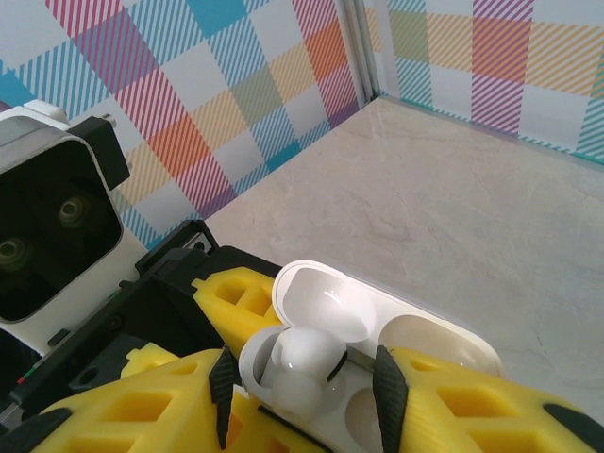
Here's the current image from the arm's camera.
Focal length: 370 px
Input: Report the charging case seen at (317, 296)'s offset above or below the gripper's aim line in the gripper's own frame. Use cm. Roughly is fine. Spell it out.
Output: Up by one centimetre.
